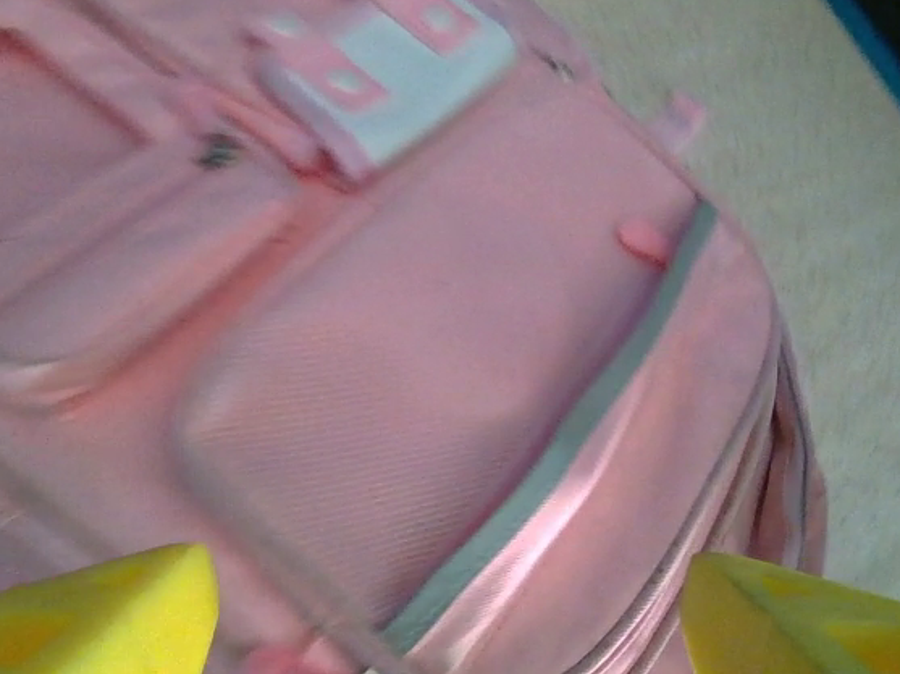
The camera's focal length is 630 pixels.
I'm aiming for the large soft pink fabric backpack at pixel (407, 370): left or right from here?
left
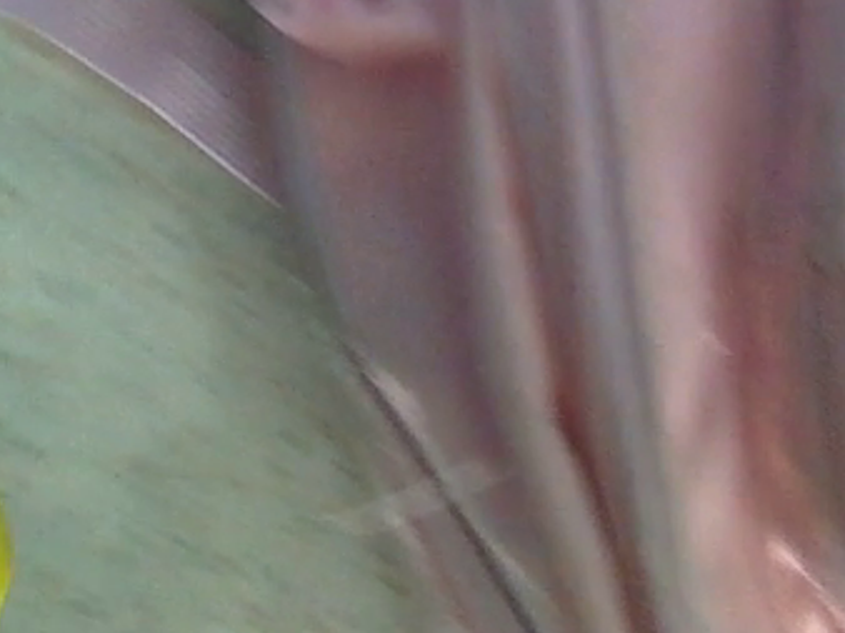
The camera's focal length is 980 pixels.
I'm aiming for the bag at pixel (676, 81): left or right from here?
right
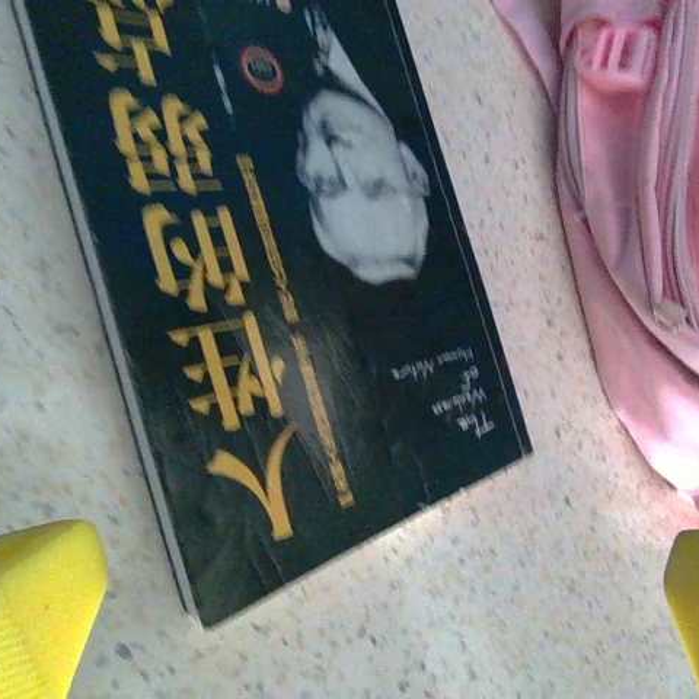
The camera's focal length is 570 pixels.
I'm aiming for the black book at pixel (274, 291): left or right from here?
left
